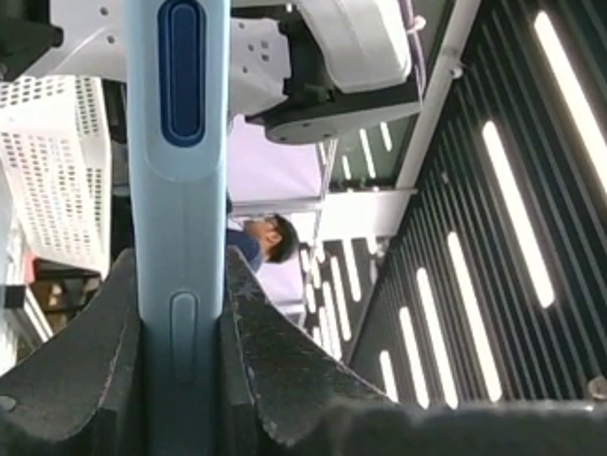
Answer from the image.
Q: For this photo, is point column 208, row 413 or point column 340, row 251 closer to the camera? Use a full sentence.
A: Between point column 208, row 413 and point column 340, row 251, the lens is nearest to point column 208, row 413.
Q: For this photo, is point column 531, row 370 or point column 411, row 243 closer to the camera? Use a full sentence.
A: Between point column 531, row 370 and point column 411, row 243, the lens is nearest to point column 531, row 370.
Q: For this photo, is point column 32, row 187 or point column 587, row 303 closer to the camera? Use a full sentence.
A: Between point column 32, row 187 and point column 587, row 303, the lens is nearest to point column 32, row 187.
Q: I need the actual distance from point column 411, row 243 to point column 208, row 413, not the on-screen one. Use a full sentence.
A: A straight line from point column 411, row 243 to point column 208, row 413 would be 5.05 m long.
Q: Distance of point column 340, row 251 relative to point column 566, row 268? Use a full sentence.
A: Measured point to point, point column 566, row 268 and point column 340, row 251 are 1.57 m apart.
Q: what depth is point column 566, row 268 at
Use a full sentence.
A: The distance between the lens and point column 566, row 268 is 3.88 m.
